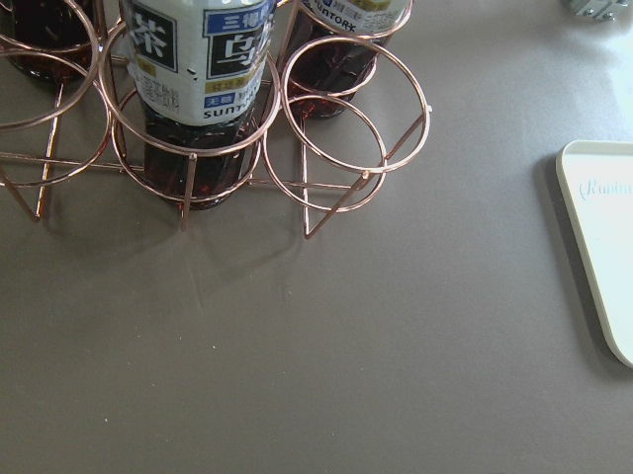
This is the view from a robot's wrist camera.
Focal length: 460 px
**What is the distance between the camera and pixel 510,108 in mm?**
Approximately 453 mm

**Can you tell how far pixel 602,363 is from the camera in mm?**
Approximately 394 mm

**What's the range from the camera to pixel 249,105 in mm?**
Approximately 235 mm

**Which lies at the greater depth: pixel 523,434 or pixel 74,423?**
Pixel 523,434

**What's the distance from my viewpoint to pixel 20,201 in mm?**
Approximately 256 mm

